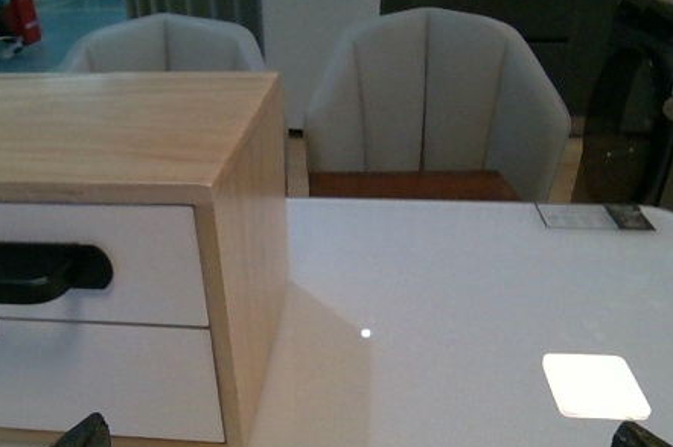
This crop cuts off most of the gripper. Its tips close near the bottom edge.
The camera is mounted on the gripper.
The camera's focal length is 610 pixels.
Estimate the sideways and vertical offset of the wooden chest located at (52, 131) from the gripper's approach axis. left 18.3 cm and down 3.4 cm
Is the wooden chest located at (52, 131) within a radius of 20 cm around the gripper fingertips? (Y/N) N
